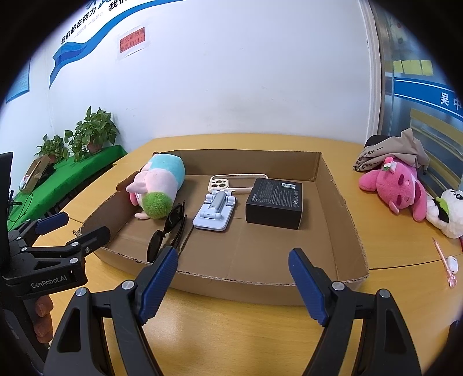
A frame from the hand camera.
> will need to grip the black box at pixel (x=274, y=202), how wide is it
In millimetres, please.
That'd be about 98 mm.
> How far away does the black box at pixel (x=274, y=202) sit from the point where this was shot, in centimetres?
The black box at pixel (x=274, y=202) sits about 30.5 cm away.
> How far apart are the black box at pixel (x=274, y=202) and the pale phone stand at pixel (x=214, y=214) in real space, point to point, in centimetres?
Best guess: 11.0 cm.
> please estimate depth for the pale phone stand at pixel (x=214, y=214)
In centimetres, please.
Maybe 32.6 cm.
